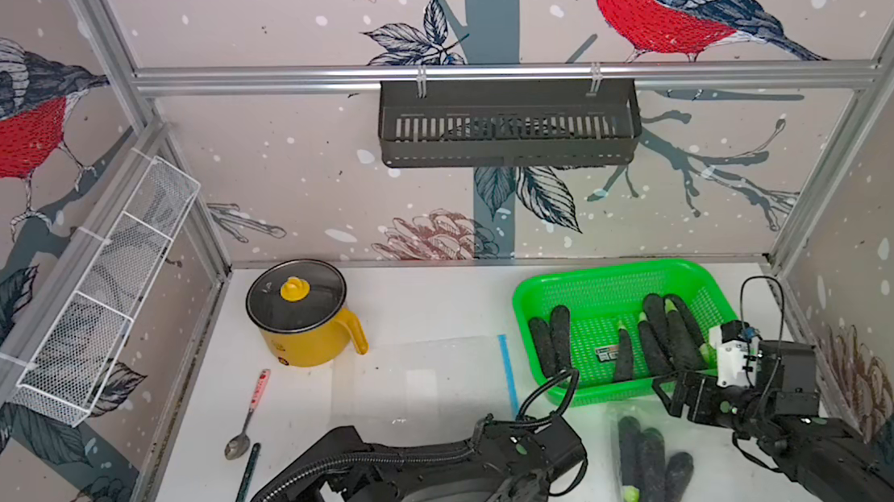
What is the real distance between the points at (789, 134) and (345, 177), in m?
0.820
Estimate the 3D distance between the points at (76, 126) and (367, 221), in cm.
51.4
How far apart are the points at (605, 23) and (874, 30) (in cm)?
41.6
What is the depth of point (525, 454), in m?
0.666
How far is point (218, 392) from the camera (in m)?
1.045
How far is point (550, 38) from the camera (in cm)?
93.0
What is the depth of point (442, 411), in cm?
101.4
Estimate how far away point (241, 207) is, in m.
1.177
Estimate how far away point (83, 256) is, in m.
0.772
